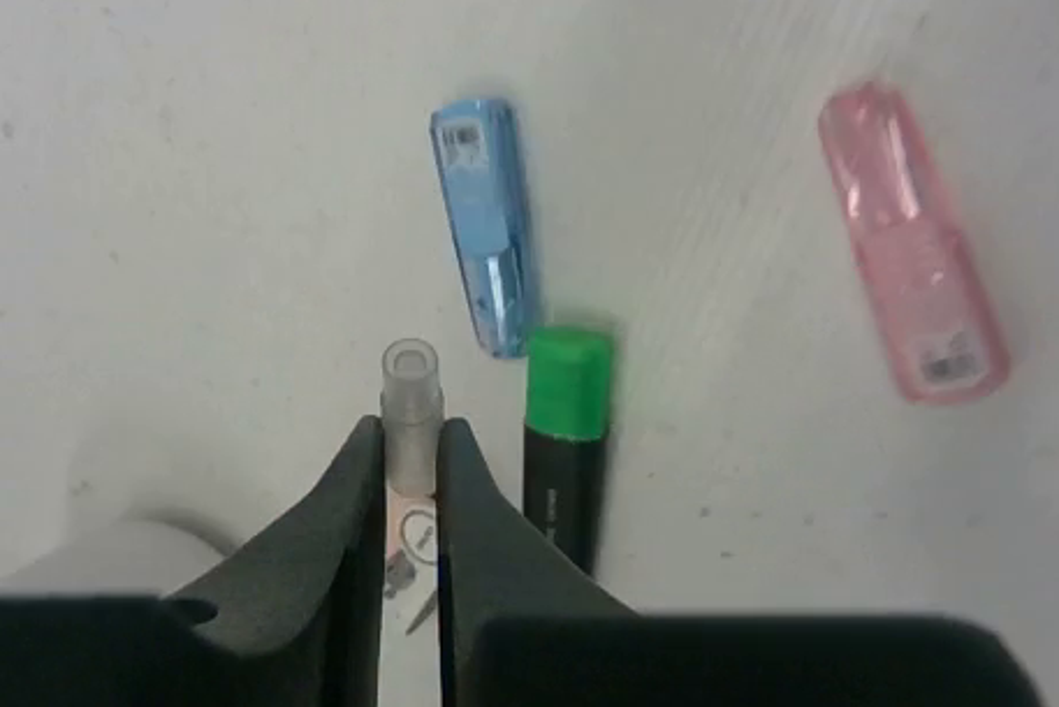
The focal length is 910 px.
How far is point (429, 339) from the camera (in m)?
0.327
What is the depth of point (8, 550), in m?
0.530
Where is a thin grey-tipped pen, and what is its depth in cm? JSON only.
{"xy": [406, 383], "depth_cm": 13.6}
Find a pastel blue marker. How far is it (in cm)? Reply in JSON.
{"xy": [485, 219], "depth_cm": 28.7}
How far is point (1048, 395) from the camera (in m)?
0.230
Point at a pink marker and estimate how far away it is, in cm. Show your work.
Pixel: (914, 242)
Endpoints: (856, 83), (962, 402)
Apparent size = √((962 - 856)² + (402 - 83)²) = 336 px
Actual size ≈ 8.6 cm
Distance = focal length × actual size / apparent size = 910 × 8.6 / 336 = 23.3 cm
